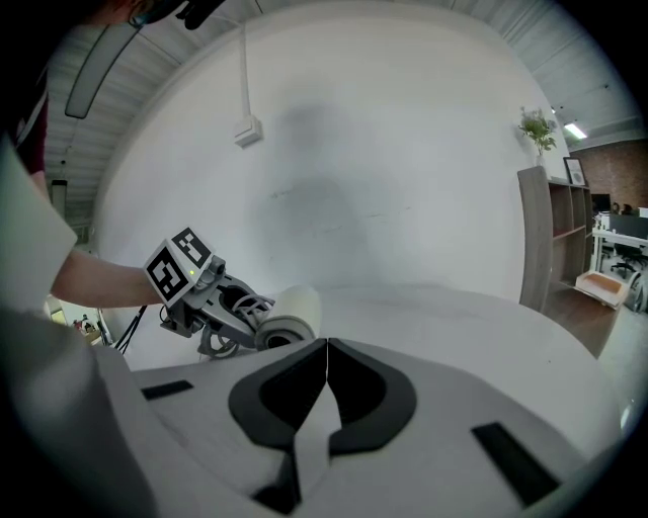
### Which has more distance from the camera: pixel (x=218, y=210) or pixel (x=333, y=178)?
Pixel (x=218, y=210).

### Is pixel (x=331, y=160) nearer than 70 centimeters to the camera or not? Return a boolean.
True

### Of the two, pixel (x=197, y=218) and pixel (x=278, y=130), which is closest to the camera?
Pixel (x=278, y=130).

### how far away is pixel (x=347, y=123) from the camera in this shot
~37.9 centimeters.

### Report the depth value at pixel (x=348, y=163).
~40.6 centimeters.

### dist pixel (x=347, y=123) to pixel (x=197, y=218)?
~65.1 centimeters.

